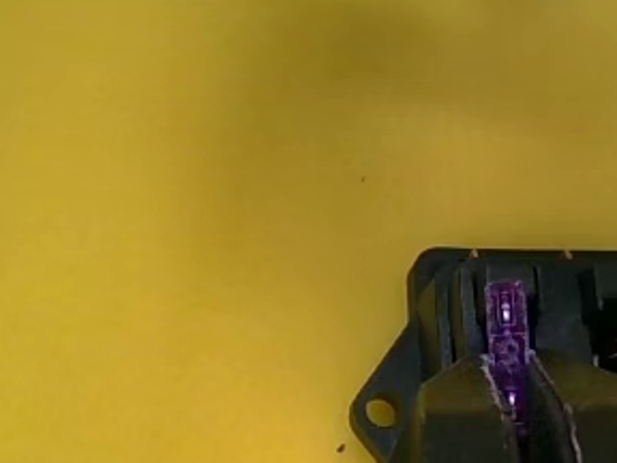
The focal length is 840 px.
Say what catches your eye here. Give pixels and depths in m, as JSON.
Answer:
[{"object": "purple fuse", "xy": [506, 316], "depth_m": 0.103}]

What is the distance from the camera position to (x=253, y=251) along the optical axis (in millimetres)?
142

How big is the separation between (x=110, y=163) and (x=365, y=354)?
52 millimetres

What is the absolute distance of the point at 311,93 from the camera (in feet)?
0.501

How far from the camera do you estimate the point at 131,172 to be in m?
0.145

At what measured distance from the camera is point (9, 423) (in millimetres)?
129

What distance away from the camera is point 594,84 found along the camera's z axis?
0.161 meters

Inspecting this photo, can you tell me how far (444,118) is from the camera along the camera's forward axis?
0.155 m

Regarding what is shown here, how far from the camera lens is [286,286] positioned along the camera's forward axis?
140 mm

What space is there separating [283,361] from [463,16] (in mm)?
75

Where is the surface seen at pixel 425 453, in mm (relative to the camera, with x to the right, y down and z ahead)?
(10, 18, 69)

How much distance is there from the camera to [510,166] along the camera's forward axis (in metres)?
0.153

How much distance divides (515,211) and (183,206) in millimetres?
57

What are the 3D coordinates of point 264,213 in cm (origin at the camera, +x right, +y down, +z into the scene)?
(-0.7, -0.3, 14.4)
